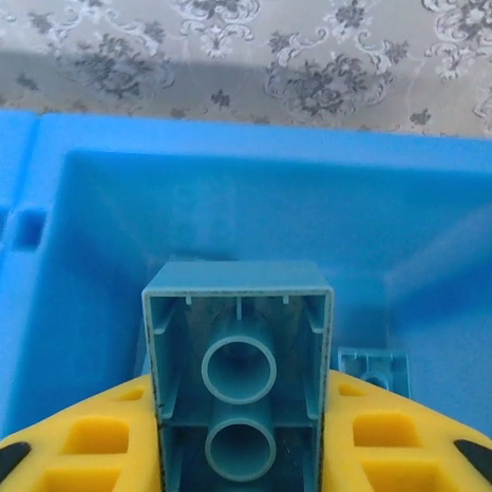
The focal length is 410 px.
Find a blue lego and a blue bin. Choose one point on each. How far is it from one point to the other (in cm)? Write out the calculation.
Blue lego: pixel (239, 330), depth ~ 6.7 cm
Blue bin: pixel (438, 238), depth ~ 15.3 cm
Gap across the image ~ 7.7 cm
Depth gap = 15.3 - 6.7 = 8.6 cm
Straight-line distance = sqrt(gap across the image**2 + depth gap**2) = sqrt(7.7**2 + 8.6**2) = 11.5 cm
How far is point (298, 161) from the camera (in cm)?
11.6
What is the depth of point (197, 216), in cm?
15.2
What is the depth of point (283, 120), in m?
0.25
